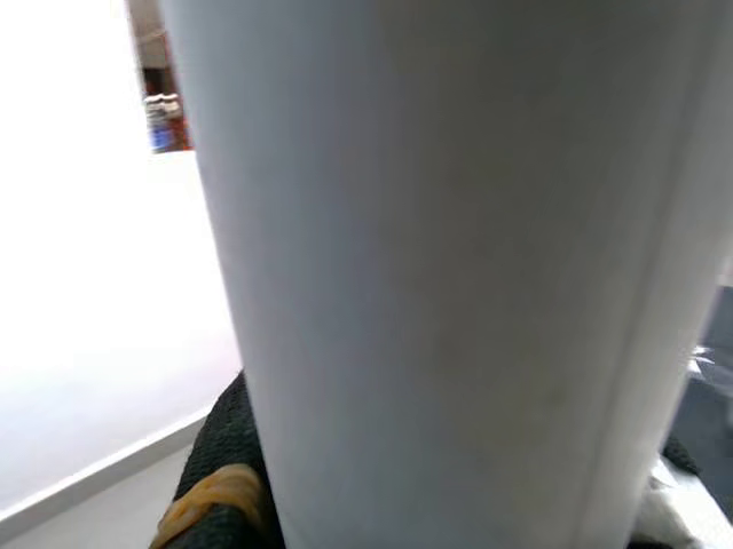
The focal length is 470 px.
What's the 3D distance the spot at pixel (600, 405) to the spot at pixel (469, 156)? Just about 3.5 centimeters.
Please report the distance between the lens and the spot at pixel (589, 41). Approximately 4.0 centimeters.
i need the depth for the leg located at (458, 262) Maybe 4.6 centimeters.
Check whether the distance from the camera to the spot at pixel (304, 18) is below 2 centimeters. no
How much is the distance from the spot at pixel (672, 479) to the leg located at (458, 262)? Best guess: 4.9 centimeters.
how much deeper in the frame is the spot at pixel (672, 479) than the spot at pixel (231, 32) The spot at pixel (672, 479) is farther by 2.2 centimeters.
